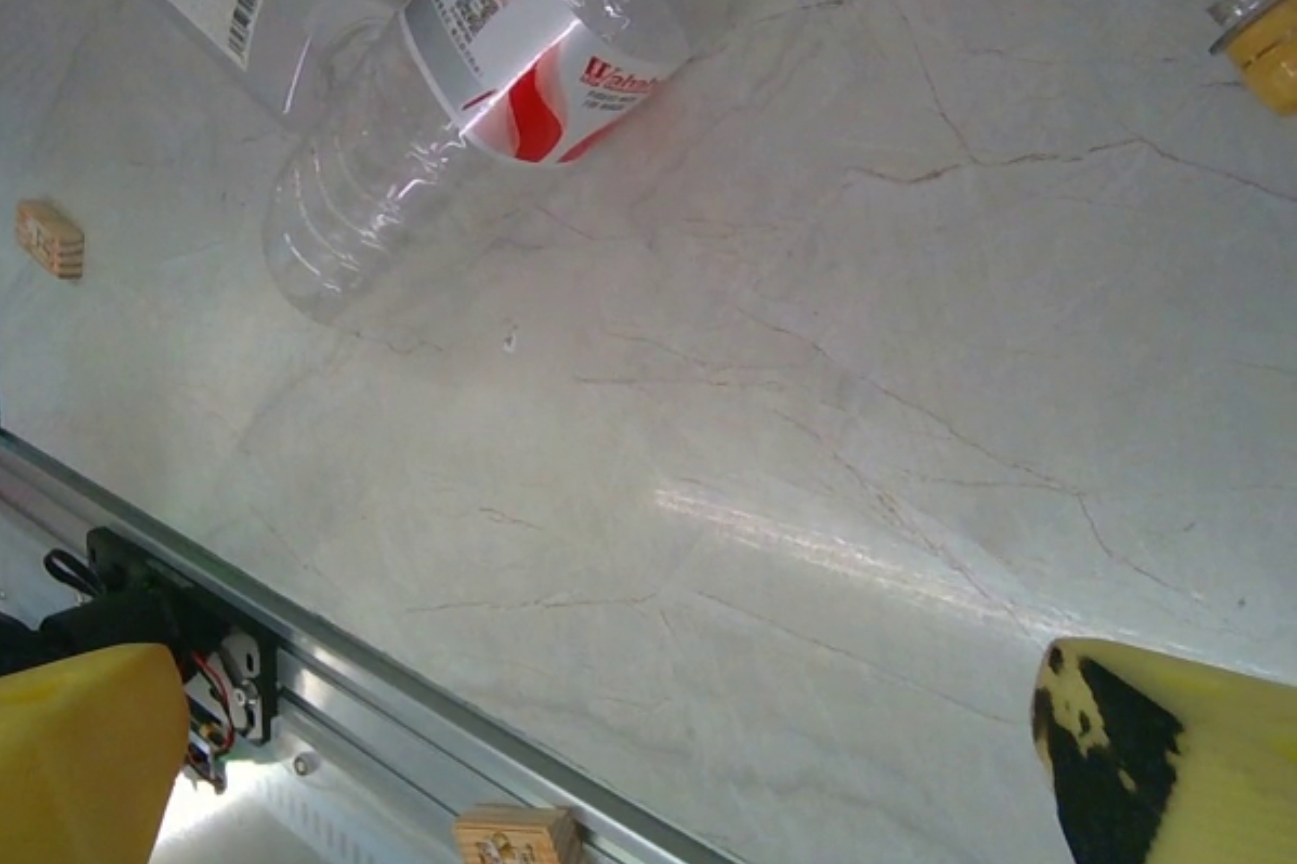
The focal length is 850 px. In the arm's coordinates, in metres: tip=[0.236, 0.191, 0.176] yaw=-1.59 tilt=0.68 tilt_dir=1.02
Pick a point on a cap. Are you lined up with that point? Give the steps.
Cap: pixel (1261, 48)
Going straight down, the gripper lands at: (961, 424)
Gap right in the picture ≈ 0.056 m
Gap up in the picture ≈ 0.081 m
Picture right, in the arm's axes = (cos(yaw), sin(yaw)) = (cos(-1.59), sin(-1.59)) = (-0.019, -1.000)
Picture up, in the arm's axes = (-sin(yaw), cos(yaw)) = (1.000, -0.019)
Move = gap right × picture right + gap up × picture up = 0.056 × (-0.019, -1.000) + 0.081 × (1.000, -0.019) = (0.080, -0.058) m
New position = tip + move = (0.236, 0.191) + (0.080, -0.058) = (0.316, 0.133) m
Length of the move = √(0.080² + (-0.058)²) = 0.099 m
Lined up (within 0.02 m)? 0.099 ≥ 0.02, so no
